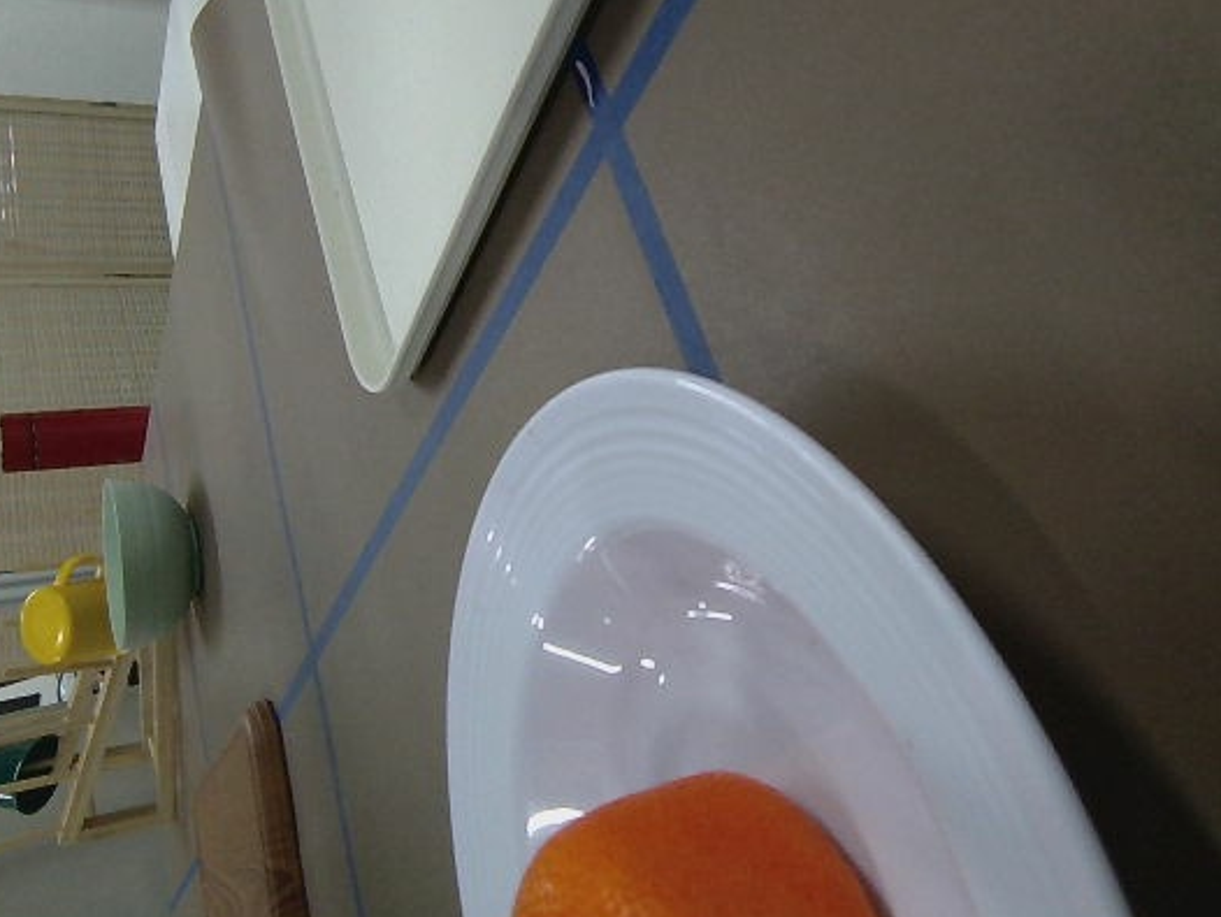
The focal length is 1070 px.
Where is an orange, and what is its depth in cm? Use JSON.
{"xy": [697, 860], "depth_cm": 17.8}
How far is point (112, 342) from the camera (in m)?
2.027
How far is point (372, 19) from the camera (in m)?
0.411
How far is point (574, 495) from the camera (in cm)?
22.4
